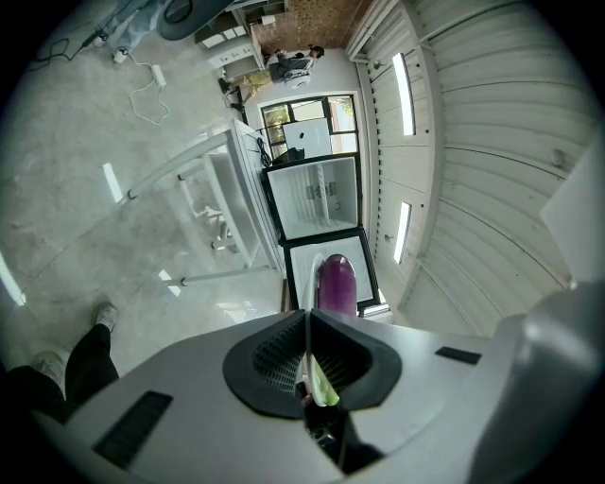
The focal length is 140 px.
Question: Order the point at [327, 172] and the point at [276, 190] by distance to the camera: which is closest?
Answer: The point at [276, 190]

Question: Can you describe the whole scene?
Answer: This is a wide fisheye view, turned on its side, of a bright room with a smooth pale floor, white ribbed surfaces and long lights. A gripper with black jaws is in the foreground, near a shiny purple object and an open black-edged case or box on a white table. A person is in the background near a window, and someone's dark-clothed legs and shoes show at the lower left.

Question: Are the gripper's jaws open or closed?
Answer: The gripper's jaws look mostly closed, with their tips close together.

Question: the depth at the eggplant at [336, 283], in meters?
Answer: 0.16m

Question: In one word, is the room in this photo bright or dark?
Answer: Bright

